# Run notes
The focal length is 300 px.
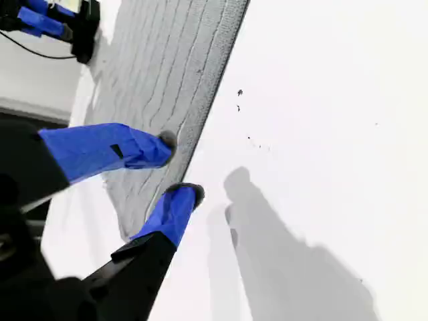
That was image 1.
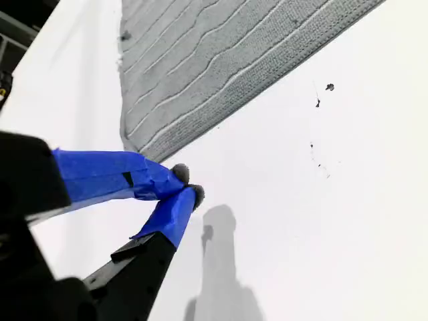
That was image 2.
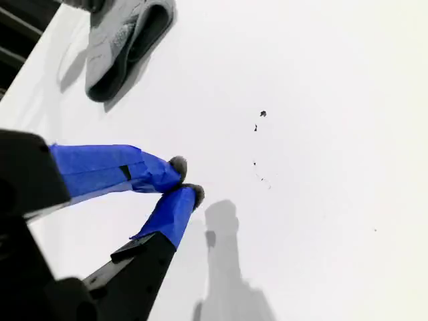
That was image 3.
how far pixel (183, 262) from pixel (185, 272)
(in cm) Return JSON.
{"result_cm": 0.5}
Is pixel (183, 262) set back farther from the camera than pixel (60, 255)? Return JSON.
{"result": false}
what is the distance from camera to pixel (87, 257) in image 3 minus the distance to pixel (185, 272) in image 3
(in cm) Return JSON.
{"result_cm": 4.6}
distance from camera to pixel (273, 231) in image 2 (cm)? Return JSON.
{"result_cm": 10.6}
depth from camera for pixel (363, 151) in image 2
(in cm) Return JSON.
{"result_cm": 9.3}
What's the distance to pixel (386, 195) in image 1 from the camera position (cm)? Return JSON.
{"result_cm": 9.5}
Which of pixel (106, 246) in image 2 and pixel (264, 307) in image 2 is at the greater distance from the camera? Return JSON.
{"result": "pixel (106, 246) in image 2"}
